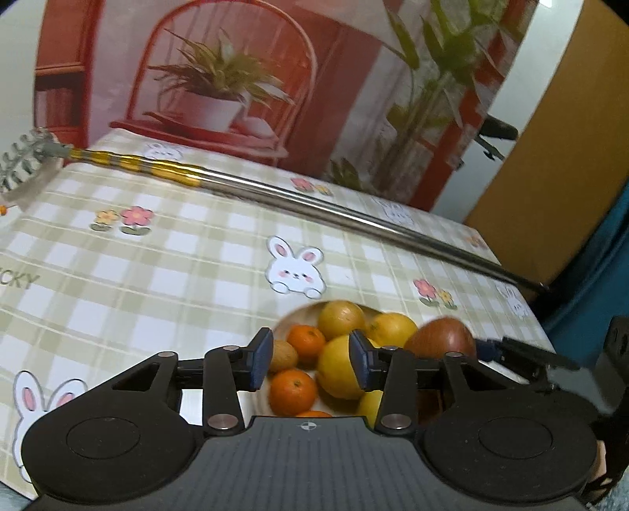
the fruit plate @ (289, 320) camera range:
26.4cm
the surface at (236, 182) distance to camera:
40.4cm
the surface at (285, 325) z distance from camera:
26.0cm
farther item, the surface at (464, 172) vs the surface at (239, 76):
The surface at (464, 172)
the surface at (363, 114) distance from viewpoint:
66.4cm
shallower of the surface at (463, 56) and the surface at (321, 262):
The surface at (321, 262)
